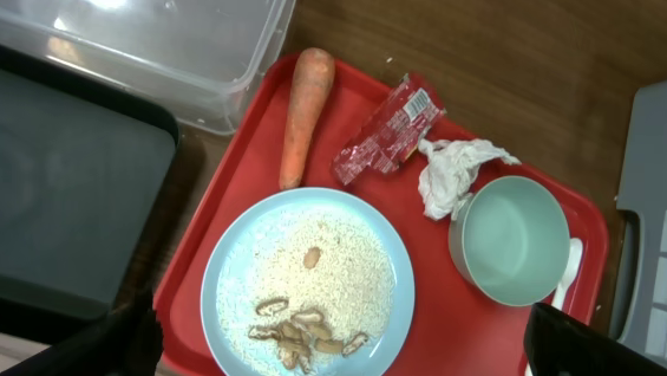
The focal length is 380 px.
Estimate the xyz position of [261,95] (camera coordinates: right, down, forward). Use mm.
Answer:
(-64, -83, 346)

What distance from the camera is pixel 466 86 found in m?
0.415

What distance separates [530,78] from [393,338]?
32.9 centimetres

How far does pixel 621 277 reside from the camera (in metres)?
0.426

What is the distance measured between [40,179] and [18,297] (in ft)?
0.300

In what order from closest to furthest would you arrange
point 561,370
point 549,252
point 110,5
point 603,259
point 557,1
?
point 561,370 → point 110,5 → point 549,252 → point 603,259 → point 557,1

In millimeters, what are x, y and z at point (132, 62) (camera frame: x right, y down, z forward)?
(-127, -80, 244)

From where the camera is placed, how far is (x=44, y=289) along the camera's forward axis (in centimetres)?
29.8

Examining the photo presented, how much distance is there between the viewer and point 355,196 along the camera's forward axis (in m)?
0.343

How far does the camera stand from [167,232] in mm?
326

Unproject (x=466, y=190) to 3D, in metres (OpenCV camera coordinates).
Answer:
(0.130, 0.003, 0.369)

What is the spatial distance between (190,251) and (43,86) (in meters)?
0.180

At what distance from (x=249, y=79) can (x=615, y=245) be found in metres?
0.449

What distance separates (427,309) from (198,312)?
8.30 inches

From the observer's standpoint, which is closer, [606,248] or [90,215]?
[90,215]

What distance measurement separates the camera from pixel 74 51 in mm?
253

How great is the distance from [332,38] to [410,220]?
0.652ft

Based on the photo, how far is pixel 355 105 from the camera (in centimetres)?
37.7

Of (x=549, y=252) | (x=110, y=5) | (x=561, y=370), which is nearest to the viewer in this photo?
(x=561, y=370)

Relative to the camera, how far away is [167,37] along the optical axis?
13.60 inches

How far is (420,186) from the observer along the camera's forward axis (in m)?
0.373

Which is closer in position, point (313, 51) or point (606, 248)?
point (313, 51)
